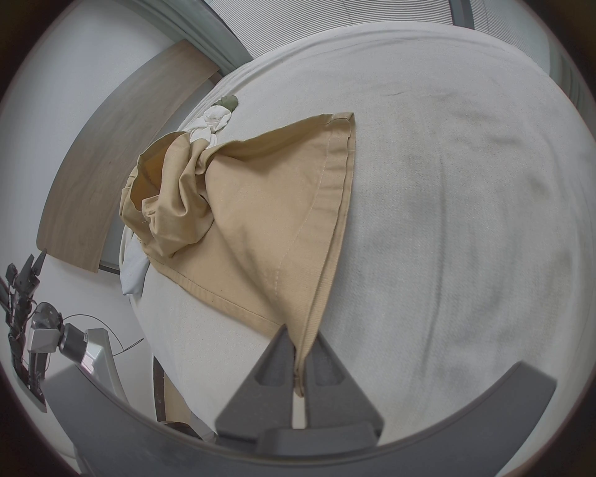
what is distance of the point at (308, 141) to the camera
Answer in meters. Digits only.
0.148
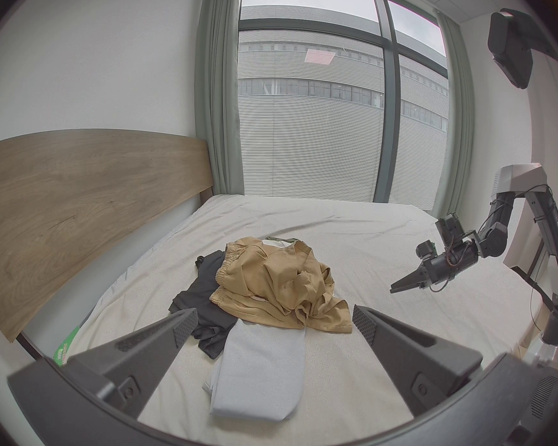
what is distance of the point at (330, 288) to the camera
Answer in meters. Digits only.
0.412
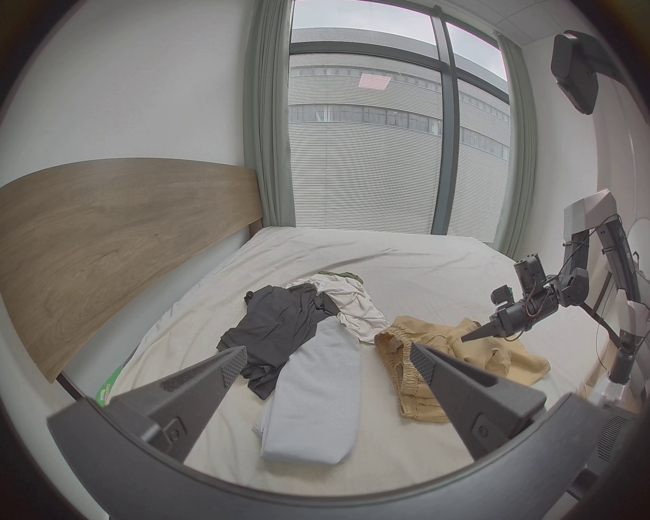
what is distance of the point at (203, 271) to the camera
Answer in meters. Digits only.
0.728
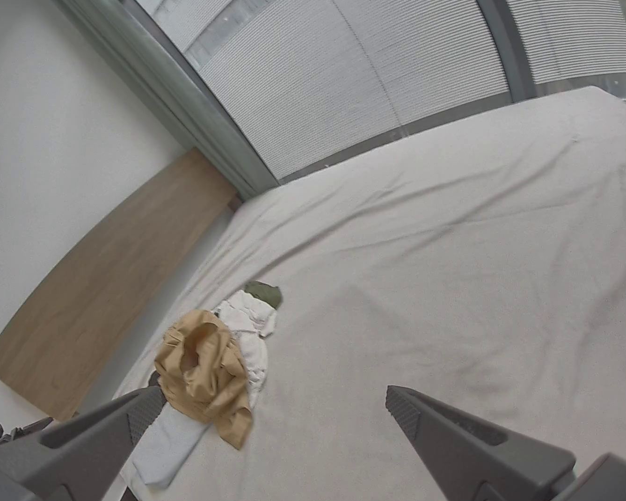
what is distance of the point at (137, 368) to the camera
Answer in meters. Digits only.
0.669
